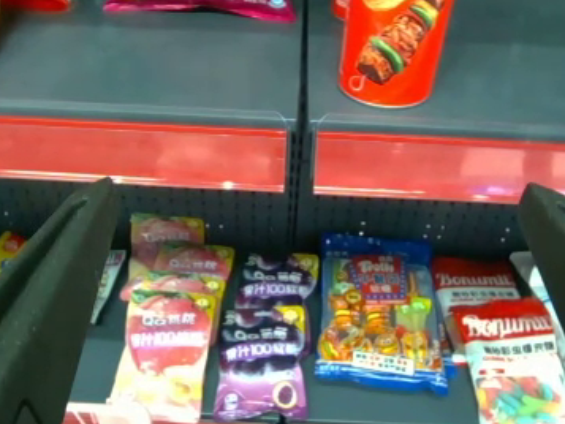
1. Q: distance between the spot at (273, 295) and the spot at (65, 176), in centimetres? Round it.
roughly 42 cm
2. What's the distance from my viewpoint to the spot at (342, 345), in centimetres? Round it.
roughly 64 cm
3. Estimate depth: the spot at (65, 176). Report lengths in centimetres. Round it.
roughly 34 cm
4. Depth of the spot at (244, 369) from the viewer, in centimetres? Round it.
roughly 63 cm
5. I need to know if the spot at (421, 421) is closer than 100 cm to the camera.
yes
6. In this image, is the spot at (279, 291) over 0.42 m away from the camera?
yes
